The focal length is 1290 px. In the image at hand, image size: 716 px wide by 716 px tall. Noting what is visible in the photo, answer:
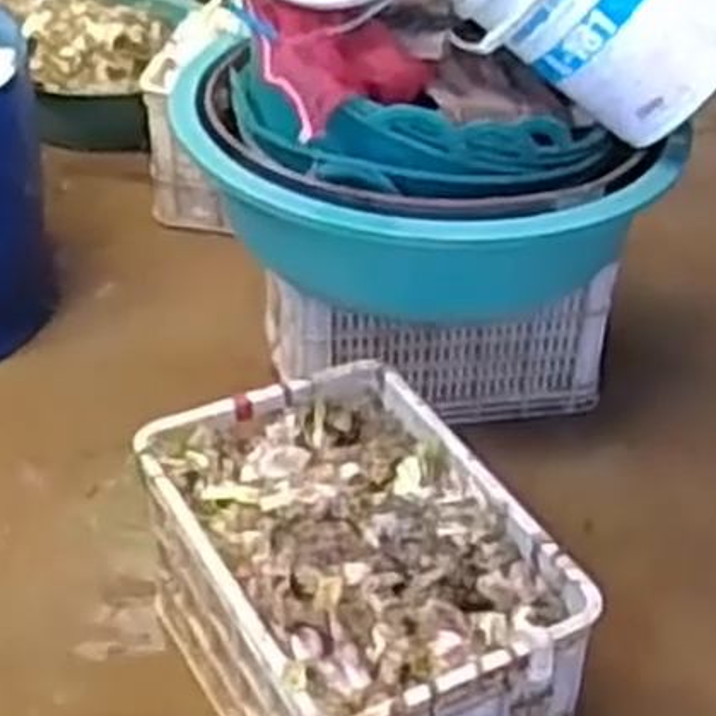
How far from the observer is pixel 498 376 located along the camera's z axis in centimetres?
203.4

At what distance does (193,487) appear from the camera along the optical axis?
153.2 cm

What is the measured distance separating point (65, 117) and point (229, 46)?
33.63 inches

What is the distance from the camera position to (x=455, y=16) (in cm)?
174.3

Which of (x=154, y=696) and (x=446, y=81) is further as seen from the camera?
(x=446, y=81)

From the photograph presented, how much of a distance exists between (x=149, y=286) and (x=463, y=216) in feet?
4.121

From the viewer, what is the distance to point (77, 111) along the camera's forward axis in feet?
8.803

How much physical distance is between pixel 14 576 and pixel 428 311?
0.707m

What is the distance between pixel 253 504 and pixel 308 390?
23.1 cm

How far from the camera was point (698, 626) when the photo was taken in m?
1.604

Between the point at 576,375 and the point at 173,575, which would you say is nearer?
the point at 173,575

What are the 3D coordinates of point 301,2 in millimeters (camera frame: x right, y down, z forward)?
(-72, -465, 1735)

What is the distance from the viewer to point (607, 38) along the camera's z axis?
5.325ft

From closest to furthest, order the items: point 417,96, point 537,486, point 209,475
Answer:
point 209,475 < point 417,96 < point 537,486

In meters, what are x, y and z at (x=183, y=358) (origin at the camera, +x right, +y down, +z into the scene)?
(-0.378, 0.002, 2.859)

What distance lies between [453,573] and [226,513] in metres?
0.273

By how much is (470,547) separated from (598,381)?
2.222ft

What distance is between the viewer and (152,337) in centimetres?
280.2

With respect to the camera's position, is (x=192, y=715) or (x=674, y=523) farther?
(x=674, y=523)

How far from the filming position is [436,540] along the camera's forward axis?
1.475 meters

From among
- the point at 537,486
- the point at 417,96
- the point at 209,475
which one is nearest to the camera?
the point at 209,475

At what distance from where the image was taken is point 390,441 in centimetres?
165.1

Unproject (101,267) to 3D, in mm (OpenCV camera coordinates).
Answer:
(-545, -191, 2824)
